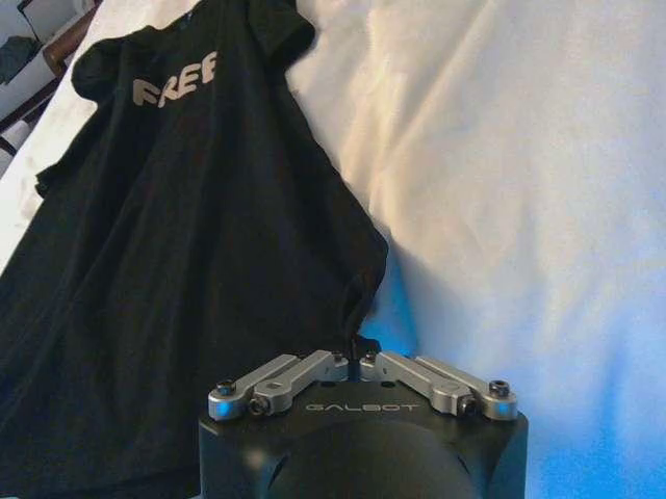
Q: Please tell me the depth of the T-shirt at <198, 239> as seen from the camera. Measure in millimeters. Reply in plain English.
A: The T-shirt at <198, 239> has a depth from the camera of 306 millimeters.
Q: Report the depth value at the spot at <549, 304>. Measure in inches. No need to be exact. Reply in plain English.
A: The camera is separated from the spot at <549, 304> by 8 inches.
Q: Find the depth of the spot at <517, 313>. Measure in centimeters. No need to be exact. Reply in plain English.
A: Measured from the camera, the spot at <517, 313> is 20 centimeters away.
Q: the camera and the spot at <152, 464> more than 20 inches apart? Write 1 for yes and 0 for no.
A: 0
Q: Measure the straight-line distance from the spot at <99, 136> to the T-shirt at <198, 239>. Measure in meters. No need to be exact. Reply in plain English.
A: The direct distance between the spot at <99, 136> and the T-shirt at <198, 239> works out to 0.32 meters.
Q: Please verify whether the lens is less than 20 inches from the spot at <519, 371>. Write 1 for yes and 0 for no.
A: 1
